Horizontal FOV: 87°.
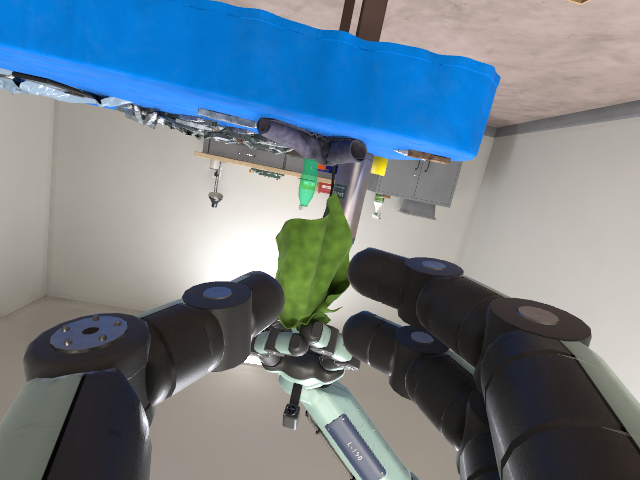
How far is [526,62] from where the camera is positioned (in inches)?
74.43

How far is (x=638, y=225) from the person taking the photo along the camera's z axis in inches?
77.06

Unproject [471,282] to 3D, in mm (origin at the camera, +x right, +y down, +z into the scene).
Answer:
(49, 14, 110)

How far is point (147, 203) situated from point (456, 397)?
12.875 ft

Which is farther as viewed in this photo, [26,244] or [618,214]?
[26,244]

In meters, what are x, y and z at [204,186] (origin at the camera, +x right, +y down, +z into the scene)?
(-1.202, -0.557, 3.544)

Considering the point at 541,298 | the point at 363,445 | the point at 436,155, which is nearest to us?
the point at 363,445

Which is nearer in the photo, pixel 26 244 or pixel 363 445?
pixel 363 445

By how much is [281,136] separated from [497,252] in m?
3.156

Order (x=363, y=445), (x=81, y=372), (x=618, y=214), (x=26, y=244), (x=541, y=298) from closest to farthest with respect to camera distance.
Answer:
(x=81, y=372), (x=363, y=445), (x=618, y=214), (x=541, y=298), (x=26, y=244)

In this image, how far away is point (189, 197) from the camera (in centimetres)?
355.8

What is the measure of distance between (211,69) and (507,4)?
4.984ft

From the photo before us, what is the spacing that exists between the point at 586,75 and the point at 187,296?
2.525m

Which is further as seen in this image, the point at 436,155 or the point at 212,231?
the point at 212,231

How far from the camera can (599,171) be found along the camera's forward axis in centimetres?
227.7

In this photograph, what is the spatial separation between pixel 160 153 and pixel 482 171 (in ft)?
11.101

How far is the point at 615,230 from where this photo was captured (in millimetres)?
2089

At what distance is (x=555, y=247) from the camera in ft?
8.287

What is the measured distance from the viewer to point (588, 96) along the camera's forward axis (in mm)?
2195

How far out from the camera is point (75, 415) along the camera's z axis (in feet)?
0.207

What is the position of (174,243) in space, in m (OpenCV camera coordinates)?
(-1.560, 0.038, 3.651)

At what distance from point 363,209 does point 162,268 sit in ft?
7.465

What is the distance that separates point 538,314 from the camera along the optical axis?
0.293 feet
